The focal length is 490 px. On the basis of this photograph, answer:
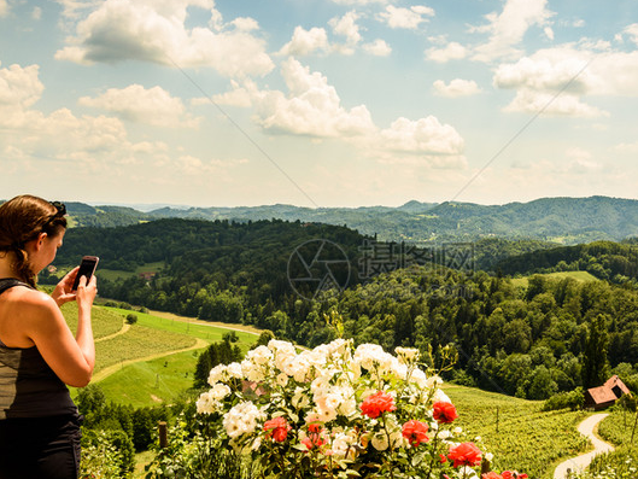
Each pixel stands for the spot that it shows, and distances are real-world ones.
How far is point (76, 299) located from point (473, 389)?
77.8 metres

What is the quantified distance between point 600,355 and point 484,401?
15915 millimetres

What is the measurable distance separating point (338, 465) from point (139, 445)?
45234 millimetres

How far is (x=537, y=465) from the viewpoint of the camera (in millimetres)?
23268

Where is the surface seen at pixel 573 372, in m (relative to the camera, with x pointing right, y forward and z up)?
(37.54, 66.79, -19.63)

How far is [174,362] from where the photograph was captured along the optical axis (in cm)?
6499

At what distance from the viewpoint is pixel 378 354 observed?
2597mm

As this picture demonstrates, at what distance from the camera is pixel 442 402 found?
241 centimetres

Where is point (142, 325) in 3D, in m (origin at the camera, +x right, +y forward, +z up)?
(-27.64, 82.27, -14.11)

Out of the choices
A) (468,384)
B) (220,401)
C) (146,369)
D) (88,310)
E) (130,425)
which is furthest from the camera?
(468,384)

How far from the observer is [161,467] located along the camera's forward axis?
3.00m

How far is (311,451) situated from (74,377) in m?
1.05

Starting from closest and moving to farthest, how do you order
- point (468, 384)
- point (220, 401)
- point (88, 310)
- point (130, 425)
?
point (88, 310), point (220, 401), point (130, 425), point (468, 384)

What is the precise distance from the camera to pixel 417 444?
7.52ft

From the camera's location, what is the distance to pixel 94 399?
43306mm

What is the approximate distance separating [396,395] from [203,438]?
4.10ft

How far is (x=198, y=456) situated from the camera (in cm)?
286

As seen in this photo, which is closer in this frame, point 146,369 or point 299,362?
point 299,362

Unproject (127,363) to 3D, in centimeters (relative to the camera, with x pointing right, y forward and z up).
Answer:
(-2178, 5935, -1466)

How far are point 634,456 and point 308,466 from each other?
2908 cm

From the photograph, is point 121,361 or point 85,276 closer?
point 85,276

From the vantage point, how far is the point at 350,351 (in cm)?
282
